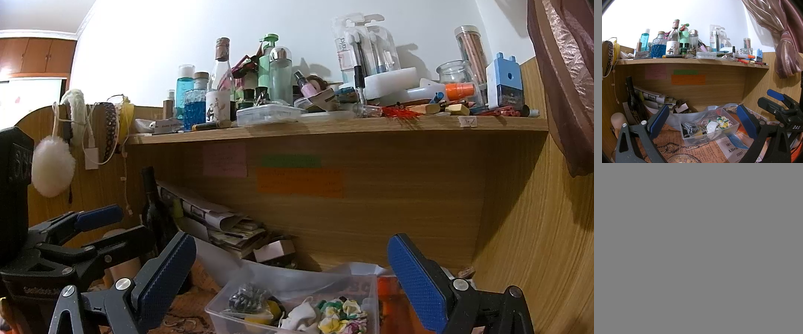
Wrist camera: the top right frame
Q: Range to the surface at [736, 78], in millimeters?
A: 542 mm
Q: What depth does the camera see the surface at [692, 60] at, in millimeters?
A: 248 mm
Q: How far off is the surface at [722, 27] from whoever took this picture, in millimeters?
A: 413 mm
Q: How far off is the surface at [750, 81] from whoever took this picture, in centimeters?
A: 50.1 cm
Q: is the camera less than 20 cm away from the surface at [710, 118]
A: nope
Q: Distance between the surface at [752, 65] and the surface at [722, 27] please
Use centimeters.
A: 30.2 cm
